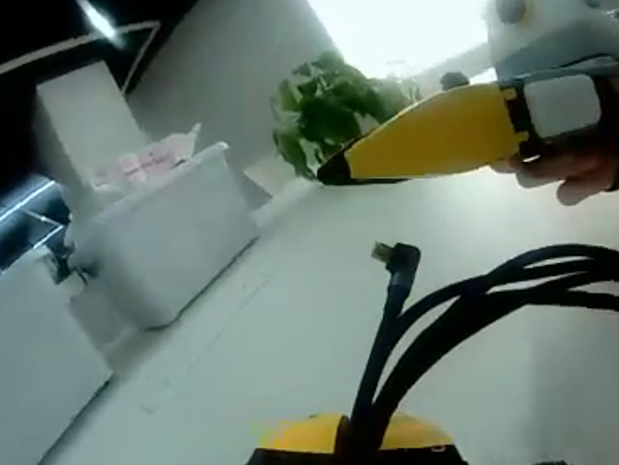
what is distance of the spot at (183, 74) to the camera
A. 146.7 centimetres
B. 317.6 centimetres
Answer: B
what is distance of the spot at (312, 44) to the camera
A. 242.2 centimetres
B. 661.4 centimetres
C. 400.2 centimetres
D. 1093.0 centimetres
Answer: A
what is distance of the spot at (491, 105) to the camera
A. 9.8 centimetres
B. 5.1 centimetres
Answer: A
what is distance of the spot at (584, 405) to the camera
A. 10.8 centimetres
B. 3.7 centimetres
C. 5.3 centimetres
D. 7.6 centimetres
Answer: A
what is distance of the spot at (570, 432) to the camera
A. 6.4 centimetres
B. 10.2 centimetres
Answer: B
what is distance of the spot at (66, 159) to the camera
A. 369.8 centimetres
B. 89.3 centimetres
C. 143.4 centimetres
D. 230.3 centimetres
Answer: D
